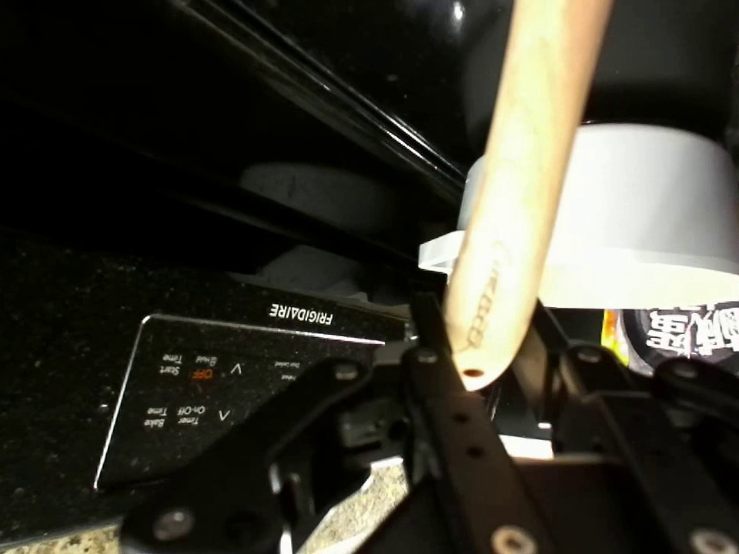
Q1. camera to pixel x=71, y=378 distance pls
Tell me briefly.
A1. About 257 millimetres from the camera.

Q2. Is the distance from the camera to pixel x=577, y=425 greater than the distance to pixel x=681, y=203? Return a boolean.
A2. false

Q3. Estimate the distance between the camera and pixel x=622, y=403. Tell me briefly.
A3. 100 millimetres from the camera.

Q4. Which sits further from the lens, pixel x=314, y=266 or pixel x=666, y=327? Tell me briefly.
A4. Pixel x=666, y=327.

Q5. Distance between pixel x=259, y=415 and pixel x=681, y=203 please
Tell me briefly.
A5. Looks like 373 millimetres.

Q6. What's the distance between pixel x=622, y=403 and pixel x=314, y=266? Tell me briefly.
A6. ~324 millimetres

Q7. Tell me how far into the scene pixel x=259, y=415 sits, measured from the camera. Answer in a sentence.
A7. The camera is 105 millimetres from pixel x=259, y=415.

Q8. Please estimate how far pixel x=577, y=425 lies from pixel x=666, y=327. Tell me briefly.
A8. Close to 595 millimetres.

